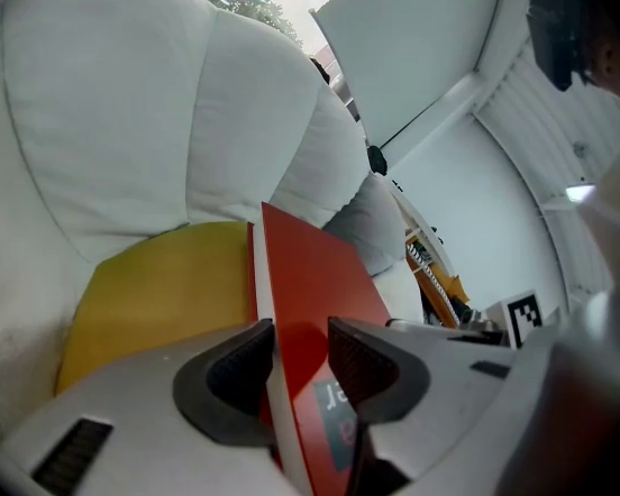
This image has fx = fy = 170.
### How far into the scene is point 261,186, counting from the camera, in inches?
9.7 in

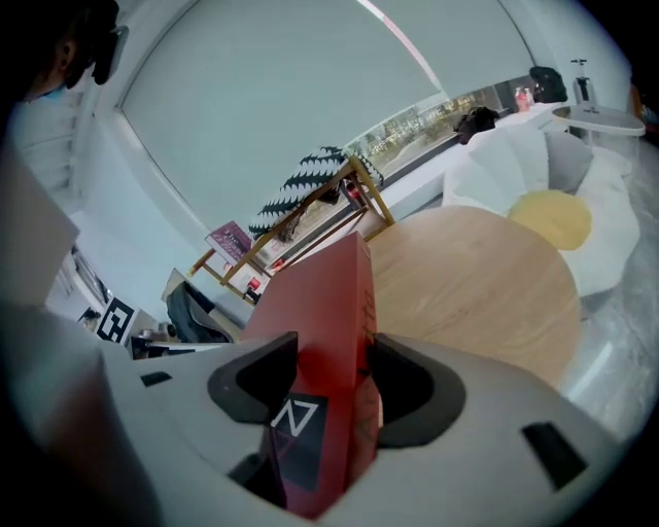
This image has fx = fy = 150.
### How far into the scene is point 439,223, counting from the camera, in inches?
13.5 in

